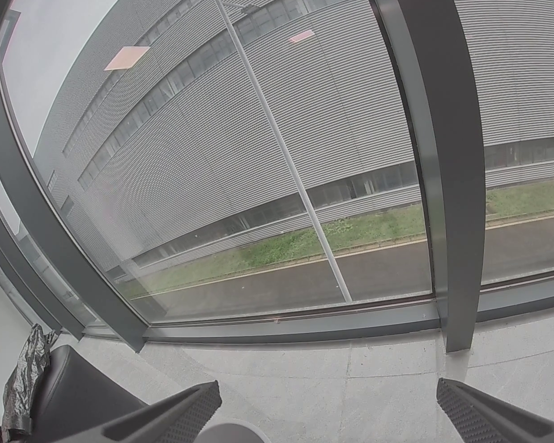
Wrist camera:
<question>Quick one: depth of the spot at [227, 127] (m)?</question>
<answer>~0.513 m</answer>
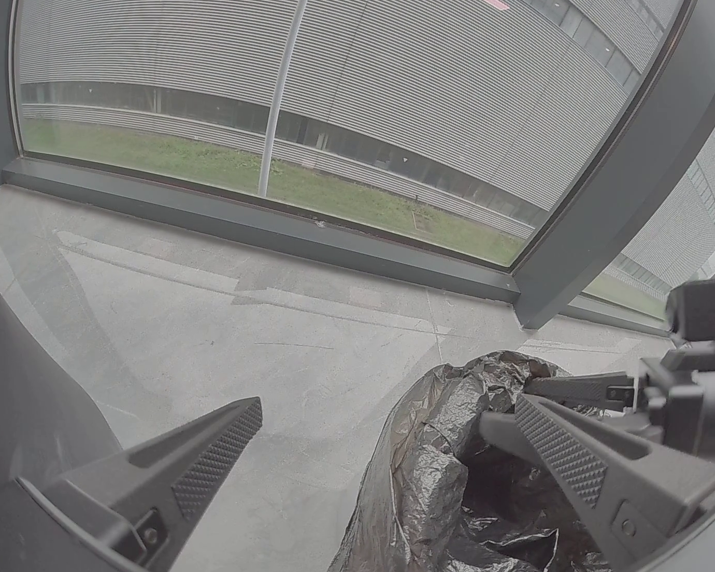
<question>Quick one: depth of the spot at [248, 206] (m)?</question>
<answer>~0.513 m</answer>
